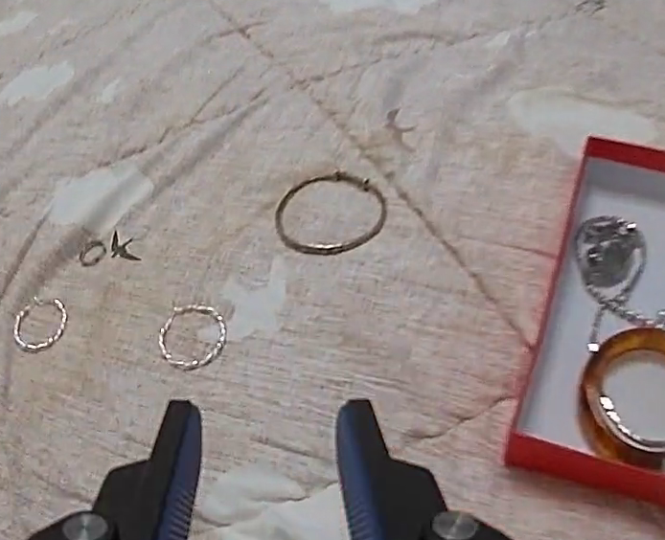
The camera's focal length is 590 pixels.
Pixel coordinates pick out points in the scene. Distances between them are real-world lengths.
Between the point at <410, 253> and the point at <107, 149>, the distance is 10.6 in.
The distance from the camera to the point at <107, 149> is 17.7 in.
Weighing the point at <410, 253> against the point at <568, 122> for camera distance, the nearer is the point at <410, 253>.
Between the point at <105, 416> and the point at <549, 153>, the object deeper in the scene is the point at <549, 153>.
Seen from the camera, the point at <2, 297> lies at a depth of 14.4 in.
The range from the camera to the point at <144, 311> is 13.5 in.
